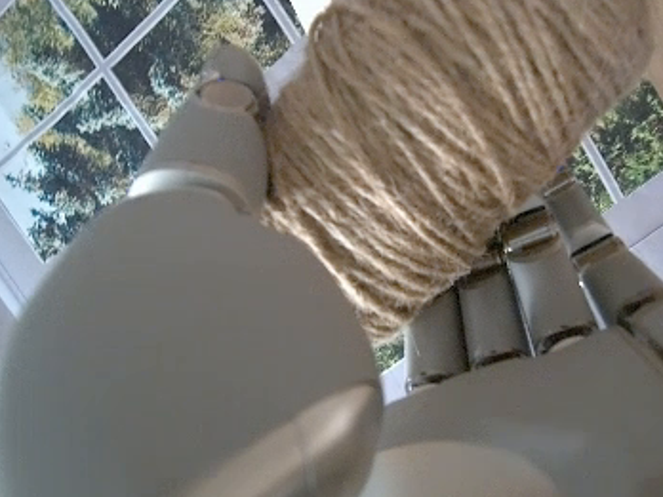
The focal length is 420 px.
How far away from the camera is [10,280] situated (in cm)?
62.9

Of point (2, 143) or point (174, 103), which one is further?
point (2, 143)

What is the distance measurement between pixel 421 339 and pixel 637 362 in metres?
0.06

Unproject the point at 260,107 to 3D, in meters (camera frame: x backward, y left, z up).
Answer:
(-0.106, 0.015, 0.030)

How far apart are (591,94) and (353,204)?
0.06 meters

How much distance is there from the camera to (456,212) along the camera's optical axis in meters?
0.09

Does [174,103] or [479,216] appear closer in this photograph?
[479,216]

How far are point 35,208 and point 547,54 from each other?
0.66 meters

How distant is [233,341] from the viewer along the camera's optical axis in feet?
0.17

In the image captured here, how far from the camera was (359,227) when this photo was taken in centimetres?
9.5

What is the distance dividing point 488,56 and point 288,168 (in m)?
0.05

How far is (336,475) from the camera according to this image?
0.05 metres

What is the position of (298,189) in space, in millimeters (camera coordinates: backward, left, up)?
(-96, 6, 12)

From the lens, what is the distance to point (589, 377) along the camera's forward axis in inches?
2.32

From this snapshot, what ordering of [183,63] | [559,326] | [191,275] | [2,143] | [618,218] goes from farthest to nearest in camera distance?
1. [2,143]
2. [183,63]
3. [618,218]
4. [559,326]
5. [191,275]

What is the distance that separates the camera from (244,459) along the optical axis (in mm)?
46

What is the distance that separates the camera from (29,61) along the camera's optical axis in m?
0.58

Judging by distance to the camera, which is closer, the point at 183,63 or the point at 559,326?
the point at 559,326

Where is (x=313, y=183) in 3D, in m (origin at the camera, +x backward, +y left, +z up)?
(-0.095, 0.003, 0.013)

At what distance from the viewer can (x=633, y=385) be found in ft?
0.18

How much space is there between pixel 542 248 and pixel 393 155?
0.05 metres

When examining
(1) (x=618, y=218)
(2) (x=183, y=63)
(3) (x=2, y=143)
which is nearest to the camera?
(1) (x=618, y=218)
